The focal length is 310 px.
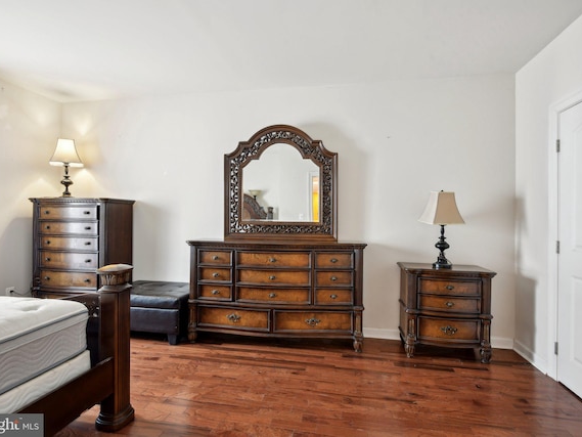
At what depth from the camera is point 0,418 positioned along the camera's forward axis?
123 centimetres

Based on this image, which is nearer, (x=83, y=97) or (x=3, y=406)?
(x=3, y=406)

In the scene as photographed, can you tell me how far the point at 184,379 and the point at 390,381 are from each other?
152 centimetres

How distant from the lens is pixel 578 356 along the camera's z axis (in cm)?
207

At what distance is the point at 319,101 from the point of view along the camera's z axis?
3299mm

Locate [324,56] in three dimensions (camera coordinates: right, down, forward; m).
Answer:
(0.30, -1.41, 2.71)

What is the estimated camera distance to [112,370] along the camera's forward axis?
1723 millimetres

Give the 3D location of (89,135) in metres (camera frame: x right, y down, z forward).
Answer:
(-2.44, -1.01, 3.86)

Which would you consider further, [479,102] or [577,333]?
[479,102]

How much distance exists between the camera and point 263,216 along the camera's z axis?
3307 mm

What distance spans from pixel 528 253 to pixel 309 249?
193 centimetres

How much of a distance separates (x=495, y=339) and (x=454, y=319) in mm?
696

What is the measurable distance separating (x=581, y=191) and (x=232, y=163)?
9.69ft

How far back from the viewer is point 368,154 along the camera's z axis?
3200 millimetres

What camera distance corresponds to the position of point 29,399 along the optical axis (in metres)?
1.33

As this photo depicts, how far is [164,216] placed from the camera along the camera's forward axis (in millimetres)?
3640

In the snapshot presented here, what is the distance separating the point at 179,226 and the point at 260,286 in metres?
1.32

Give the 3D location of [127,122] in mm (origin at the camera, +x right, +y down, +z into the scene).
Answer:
(-1939, -1143, 3755)

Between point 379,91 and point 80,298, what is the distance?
10.0 ft

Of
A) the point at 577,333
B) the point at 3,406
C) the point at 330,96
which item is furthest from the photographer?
the point at 330,96

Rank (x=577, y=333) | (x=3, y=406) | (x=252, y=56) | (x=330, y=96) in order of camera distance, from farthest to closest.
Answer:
(x=330, y=96)
(x=252, y=56)
(x=577, y=333)
(x=3, y=406)

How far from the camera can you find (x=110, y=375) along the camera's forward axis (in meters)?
1.71
